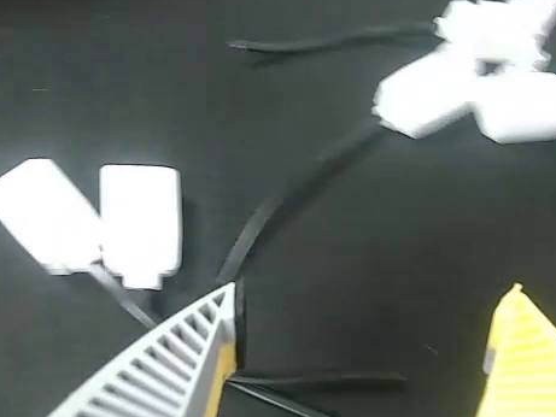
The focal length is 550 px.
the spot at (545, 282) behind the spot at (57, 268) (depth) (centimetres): 4.2
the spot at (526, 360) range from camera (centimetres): 9.5
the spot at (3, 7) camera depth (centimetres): 30.9
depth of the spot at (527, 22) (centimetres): 31.9
